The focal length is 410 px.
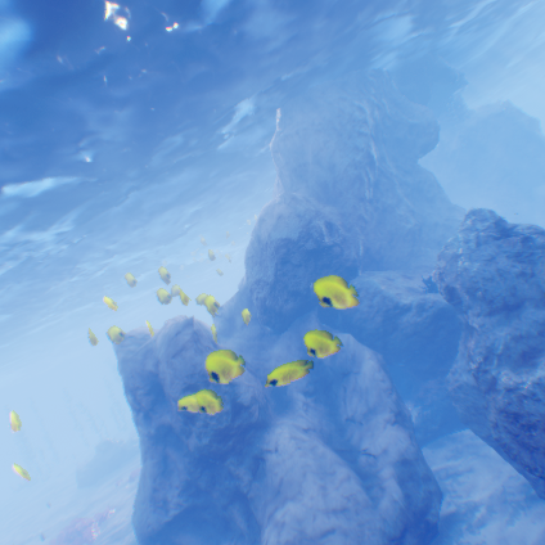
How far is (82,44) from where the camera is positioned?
28.8ft

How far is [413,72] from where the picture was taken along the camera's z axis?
21258 mm

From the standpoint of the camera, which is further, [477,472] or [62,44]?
[477,472]

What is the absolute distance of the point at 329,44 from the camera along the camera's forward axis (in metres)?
14.6

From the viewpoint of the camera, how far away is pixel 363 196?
15.9 meters

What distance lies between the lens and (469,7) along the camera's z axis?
59.0ft

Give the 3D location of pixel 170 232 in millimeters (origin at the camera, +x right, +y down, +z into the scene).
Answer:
(-7176, -2955, 28528)

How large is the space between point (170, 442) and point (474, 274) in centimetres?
931

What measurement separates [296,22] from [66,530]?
77.9 feet

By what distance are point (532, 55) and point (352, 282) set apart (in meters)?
35.1

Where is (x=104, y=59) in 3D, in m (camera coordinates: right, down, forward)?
(-4.09, -5.22, 9.57)

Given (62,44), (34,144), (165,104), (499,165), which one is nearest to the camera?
(62,44)

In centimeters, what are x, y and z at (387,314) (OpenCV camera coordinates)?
(364, 126, 1328)

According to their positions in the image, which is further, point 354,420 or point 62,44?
point 354,420

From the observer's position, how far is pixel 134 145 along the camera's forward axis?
1434 cm

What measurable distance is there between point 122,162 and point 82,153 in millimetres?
2106

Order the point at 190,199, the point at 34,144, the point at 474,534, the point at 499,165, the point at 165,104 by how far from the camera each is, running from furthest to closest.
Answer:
1. the point at 499,165
2. the point at 190,199
3. the point at 165,104
4. the point at 34,144
5. the point at 474,534

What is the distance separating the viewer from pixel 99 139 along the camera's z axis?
12.8 m

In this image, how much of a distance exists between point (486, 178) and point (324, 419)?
989 inches

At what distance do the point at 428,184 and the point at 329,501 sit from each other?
15.3 m

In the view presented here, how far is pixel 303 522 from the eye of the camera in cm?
938

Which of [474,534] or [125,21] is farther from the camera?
[474,534]

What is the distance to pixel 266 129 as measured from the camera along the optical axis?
63.6 feet
